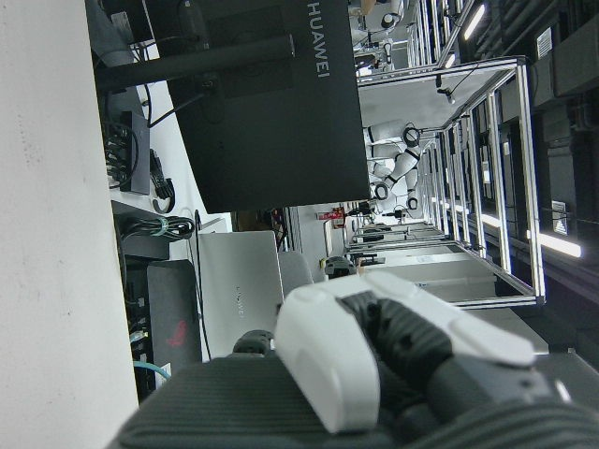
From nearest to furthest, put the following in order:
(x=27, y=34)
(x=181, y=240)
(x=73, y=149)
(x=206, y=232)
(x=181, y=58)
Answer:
1. (x=27, y=34)
2. (x=73, y=149)
3. (x=181, y=58)
4. (x=181, y=240)
5. (x=206, y=232)

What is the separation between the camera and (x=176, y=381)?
3.99 inches

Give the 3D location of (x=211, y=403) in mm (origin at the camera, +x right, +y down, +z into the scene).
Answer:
(-19, 38, 92)

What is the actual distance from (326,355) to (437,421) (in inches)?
0.92

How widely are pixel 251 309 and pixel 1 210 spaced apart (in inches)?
23.56

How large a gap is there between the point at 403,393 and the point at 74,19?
0.640 m

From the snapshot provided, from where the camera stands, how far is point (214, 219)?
3.618ft

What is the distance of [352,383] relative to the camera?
79mm

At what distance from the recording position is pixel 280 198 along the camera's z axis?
0.827 meters

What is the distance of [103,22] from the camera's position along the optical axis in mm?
717

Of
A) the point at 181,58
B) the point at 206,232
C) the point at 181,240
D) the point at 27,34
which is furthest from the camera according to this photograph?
the point at 206,232

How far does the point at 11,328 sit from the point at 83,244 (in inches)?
5.55

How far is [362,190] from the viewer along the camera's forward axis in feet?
2.539

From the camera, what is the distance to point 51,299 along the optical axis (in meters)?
0.478

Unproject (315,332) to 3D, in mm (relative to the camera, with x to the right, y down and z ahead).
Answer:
(3, 22, 91)

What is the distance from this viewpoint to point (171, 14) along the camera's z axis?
0.749m

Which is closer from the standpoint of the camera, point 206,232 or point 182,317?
point 182,317

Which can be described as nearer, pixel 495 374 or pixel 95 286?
pixel 495 374

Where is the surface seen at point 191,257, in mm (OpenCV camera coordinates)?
(-236, 65, 939)

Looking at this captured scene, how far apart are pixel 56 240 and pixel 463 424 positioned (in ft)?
1.727

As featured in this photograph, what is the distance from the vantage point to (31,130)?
1.550ft

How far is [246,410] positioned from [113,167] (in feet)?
2.342

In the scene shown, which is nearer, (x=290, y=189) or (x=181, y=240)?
(x=290, y=189)
